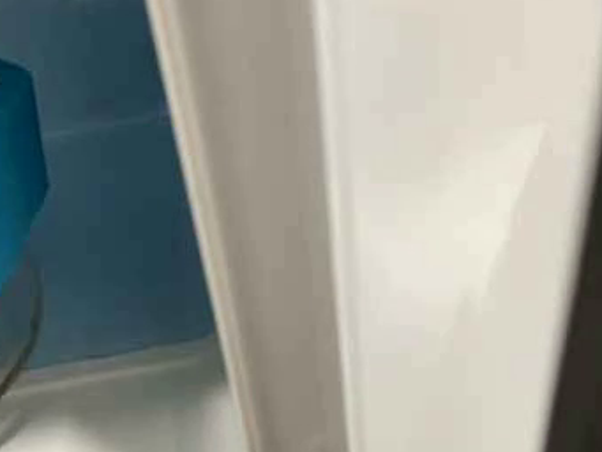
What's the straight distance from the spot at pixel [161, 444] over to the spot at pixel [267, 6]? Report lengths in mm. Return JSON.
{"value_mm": 138}
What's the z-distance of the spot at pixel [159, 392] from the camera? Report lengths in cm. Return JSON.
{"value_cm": 19.5}
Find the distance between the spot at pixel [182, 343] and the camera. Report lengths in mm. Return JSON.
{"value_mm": 207}
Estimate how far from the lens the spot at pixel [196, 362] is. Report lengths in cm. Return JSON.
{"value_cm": 20.0}
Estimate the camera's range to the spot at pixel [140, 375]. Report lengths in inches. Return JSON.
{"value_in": 7.9}
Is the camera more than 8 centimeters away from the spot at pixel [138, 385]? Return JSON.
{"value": true}
